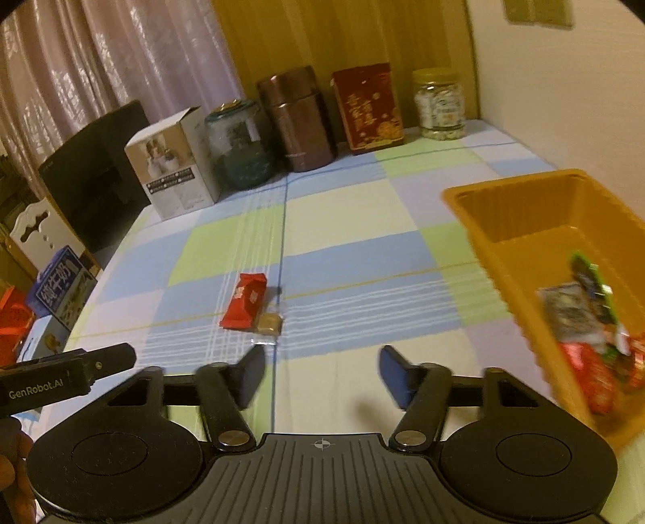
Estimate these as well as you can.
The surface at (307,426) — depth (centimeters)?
21.3cm
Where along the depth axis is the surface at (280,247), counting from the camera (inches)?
15.3in
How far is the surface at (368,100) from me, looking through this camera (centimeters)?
45.8cm
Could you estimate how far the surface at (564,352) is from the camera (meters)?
0.147m
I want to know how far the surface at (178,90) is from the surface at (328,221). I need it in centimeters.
128.7cm
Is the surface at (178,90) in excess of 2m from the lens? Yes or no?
no
